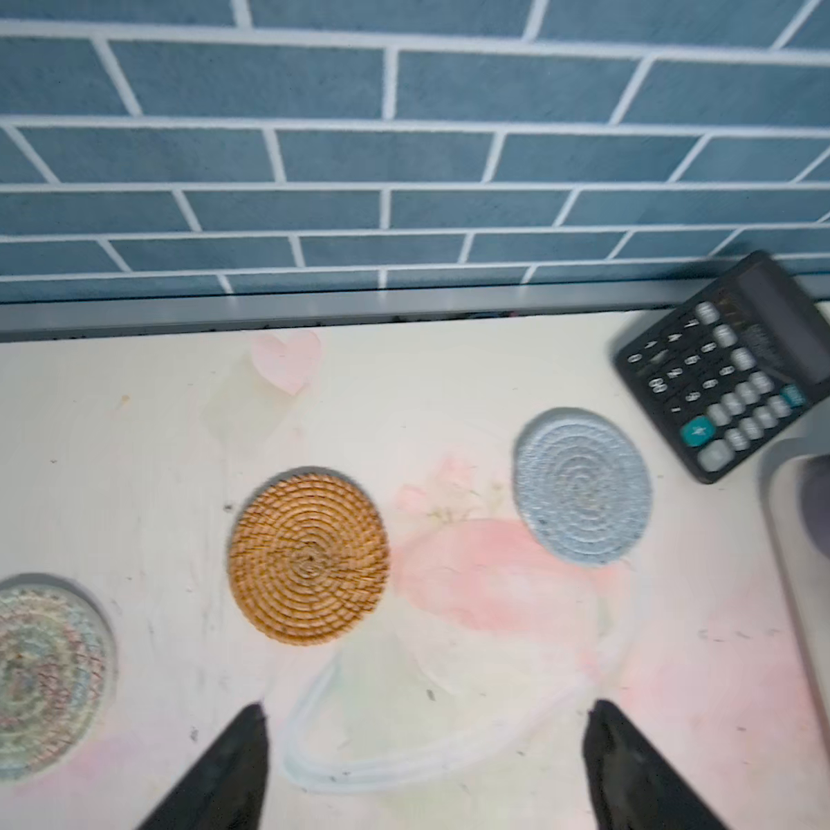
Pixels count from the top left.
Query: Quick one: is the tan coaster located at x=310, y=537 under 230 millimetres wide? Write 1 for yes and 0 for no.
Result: 1
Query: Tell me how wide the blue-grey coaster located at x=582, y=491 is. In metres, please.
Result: I'd say 0.105 metres.
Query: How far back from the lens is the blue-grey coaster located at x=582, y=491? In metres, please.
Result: Approximately 0.348 metres.
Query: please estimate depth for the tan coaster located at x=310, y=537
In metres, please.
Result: The depth is 0.319 metres.
